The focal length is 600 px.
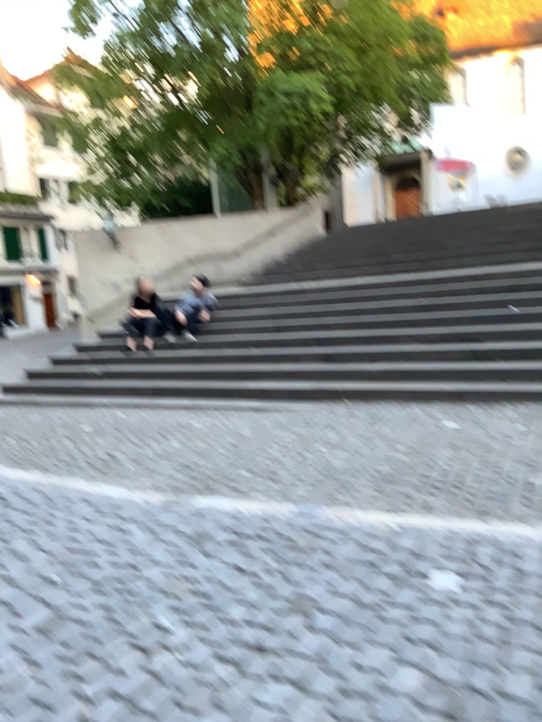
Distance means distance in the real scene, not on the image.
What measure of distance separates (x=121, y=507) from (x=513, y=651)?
2.48 metres

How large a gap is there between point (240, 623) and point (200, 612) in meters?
0.20

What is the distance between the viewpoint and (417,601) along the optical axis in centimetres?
246

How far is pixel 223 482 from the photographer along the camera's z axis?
4156 millimetres

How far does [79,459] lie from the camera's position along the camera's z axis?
4758 mm

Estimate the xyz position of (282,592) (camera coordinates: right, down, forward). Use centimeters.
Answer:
(5, 103, 258)

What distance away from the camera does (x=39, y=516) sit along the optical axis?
387cm

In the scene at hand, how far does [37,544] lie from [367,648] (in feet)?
6.97

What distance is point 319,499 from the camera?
3.75 metres

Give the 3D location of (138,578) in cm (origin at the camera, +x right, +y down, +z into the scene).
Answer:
(-62, 107, 284)

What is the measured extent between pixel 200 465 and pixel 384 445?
1.47 m

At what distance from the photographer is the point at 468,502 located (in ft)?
11.8

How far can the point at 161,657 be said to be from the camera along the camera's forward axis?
2221 millimetres

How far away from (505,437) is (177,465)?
2.47 m

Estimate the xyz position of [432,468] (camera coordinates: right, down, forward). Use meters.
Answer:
(1.15, 0.81, 4.25)

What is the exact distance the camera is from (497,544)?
2959 millimetres

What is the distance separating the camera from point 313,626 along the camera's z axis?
2318mm
